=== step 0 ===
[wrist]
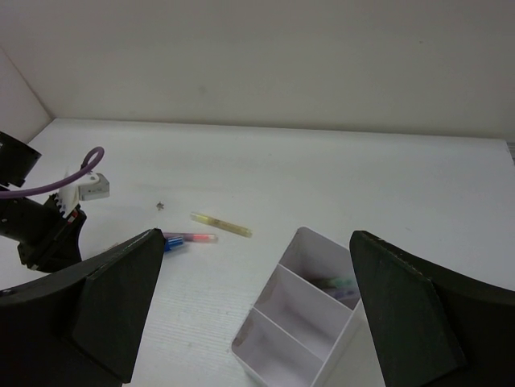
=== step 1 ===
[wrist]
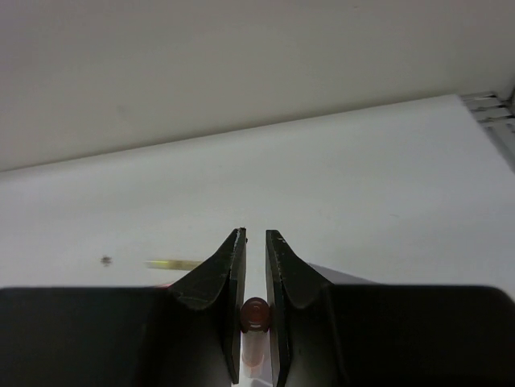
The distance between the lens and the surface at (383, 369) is 0.029 m.
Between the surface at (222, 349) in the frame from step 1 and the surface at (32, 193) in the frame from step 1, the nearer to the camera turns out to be the surface at (222, 349) in the frame from step 1.
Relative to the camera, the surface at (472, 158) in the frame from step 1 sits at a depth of 0.466 m.
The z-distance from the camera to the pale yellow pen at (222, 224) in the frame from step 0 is 0.541 m.
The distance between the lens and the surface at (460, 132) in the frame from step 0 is 0.606 m.
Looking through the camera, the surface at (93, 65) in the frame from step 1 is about 0.513 m away.
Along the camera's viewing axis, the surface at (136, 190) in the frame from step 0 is 0.642 m out.
